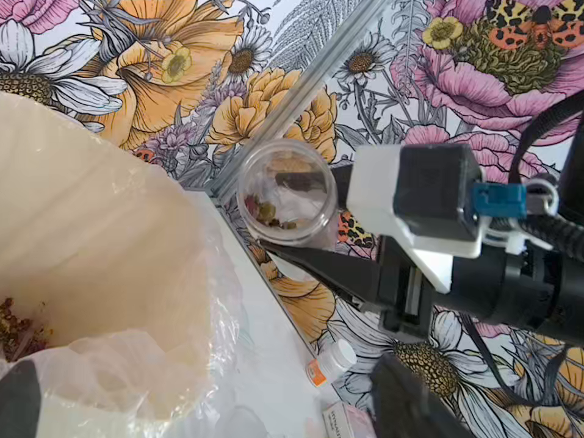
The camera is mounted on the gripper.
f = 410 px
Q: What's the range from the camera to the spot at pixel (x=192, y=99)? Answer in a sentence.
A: The camera sees the spot at pixel (x=192, y=99) at a depth of 719 millimetres.
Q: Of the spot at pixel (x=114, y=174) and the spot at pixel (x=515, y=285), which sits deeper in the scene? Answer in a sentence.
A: Of the spot at pixel (x=114, y=174) and the spot at pixel (x=515, y=285), the more remote from the camera is the spot at pixel (x=114, y=174).
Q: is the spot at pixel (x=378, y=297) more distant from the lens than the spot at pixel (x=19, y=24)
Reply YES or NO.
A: NO
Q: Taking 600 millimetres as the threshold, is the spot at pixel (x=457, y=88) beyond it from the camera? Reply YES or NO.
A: YES
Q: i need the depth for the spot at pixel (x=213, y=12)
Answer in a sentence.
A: Along the camera's viewing axis, the spot at pixel (x=213, y=12) is 598 millimetres out.
